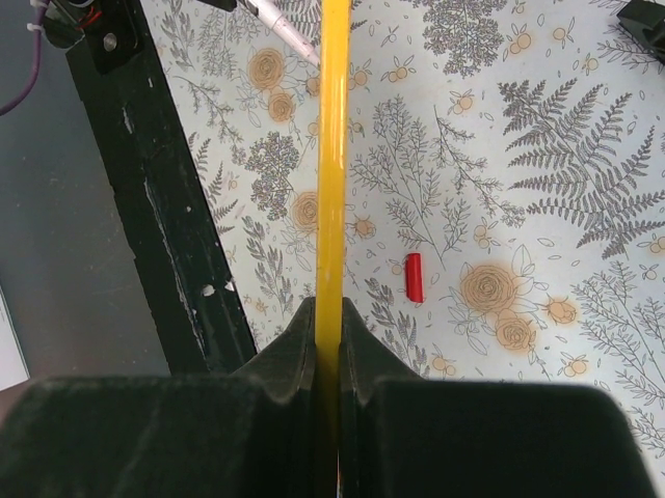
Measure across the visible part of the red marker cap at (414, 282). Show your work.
Actual size ~ 4.1 cm
Edges: (413, 253), (415, 301)
Size in the image = sqrt((415 - 413)**2 + (301 - 253)**2) = 48 px
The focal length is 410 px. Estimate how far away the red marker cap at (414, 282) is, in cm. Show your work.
Distance from the camera = focal length * actual size / size in the image = 410 * 4.1 / 48 = 35.0 cm
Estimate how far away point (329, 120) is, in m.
0.09
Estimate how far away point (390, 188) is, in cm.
35.8
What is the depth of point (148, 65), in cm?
44.7
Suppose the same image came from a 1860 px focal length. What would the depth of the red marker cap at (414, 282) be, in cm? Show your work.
Distance from the camera = focal length * actual size / size in the image = 1860 * 4.1 / 48 = 158.9 cm
